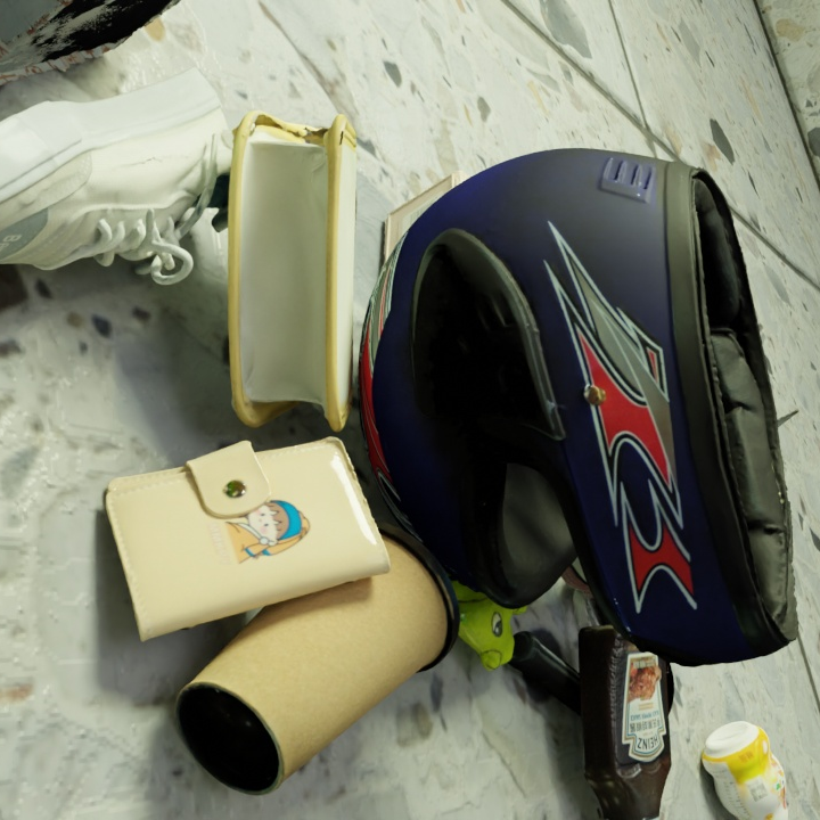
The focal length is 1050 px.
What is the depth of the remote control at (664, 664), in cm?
88.1
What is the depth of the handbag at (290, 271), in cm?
59.6
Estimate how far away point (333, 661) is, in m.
0.471
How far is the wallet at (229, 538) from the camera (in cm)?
49.3
